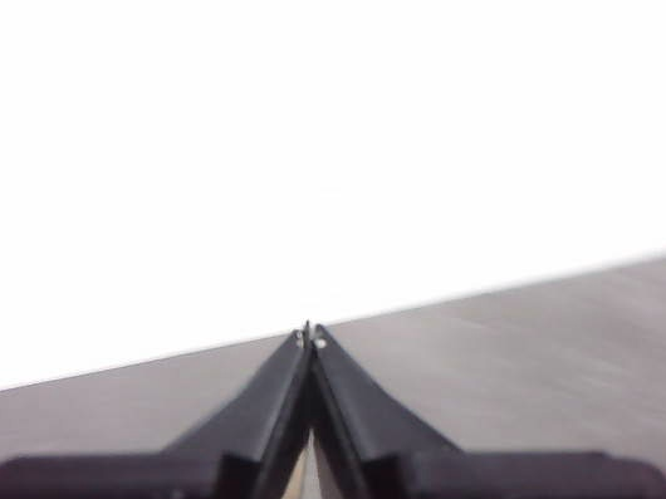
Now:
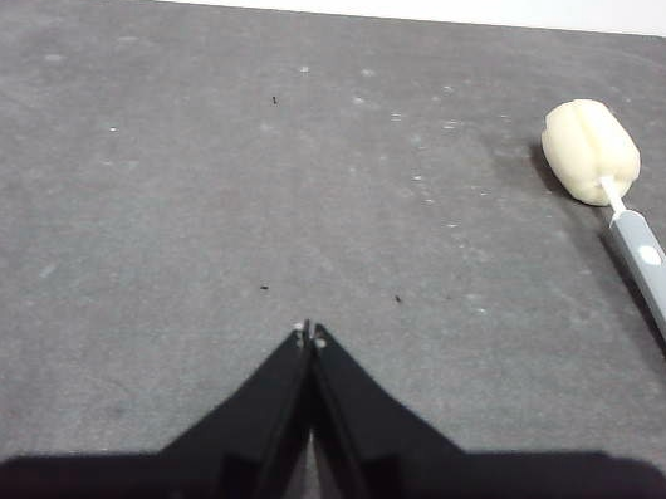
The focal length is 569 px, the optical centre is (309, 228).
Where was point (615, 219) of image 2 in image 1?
out of view
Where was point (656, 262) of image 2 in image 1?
out of view
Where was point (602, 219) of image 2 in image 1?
out of view
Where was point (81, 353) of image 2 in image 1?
out of view
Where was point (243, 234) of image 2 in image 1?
out of view
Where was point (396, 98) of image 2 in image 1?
hidden
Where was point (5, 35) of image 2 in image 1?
out of view
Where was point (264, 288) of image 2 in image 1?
out of view
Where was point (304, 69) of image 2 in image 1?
hidden
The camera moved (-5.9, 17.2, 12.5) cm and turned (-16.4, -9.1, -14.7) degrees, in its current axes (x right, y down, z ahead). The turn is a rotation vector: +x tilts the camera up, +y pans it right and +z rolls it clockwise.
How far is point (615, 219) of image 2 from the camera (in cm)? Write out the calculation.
Match in image 1: out of view, so can't triangulate
Depth by eye ~ 35.4 cm
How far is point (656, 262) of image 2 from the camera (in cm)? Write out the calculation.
Match in image 1: out of view, so can't triangulate
Depth by eye ~ 32.0 cm
